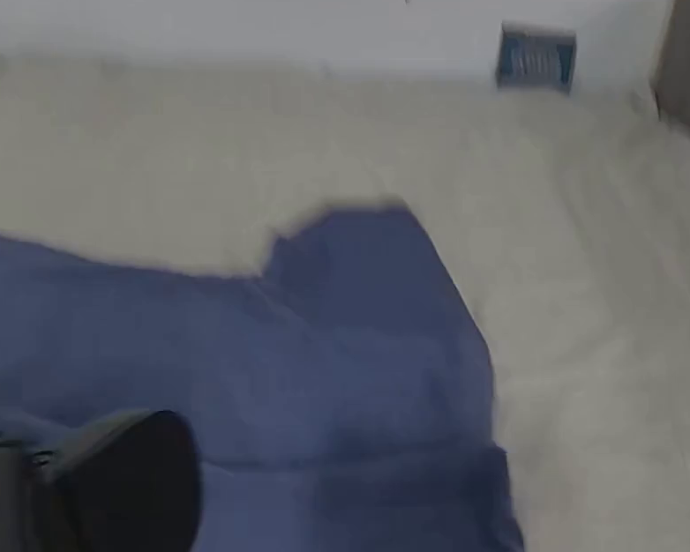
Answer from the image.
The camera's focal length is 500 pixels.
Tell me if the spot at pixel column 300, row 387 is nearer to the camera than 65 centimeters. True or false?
True
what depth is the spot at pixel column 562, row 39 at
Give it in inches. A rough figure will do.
About 38 inches
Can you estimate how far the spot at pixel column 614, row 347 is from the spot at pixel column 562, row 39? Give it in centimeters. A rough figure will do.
About 85 centimeters
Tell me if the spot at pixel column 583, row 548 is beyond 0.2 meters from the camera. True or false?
True
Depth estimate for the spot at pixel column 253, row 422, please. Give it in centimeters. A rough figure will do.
About 35 centimeters
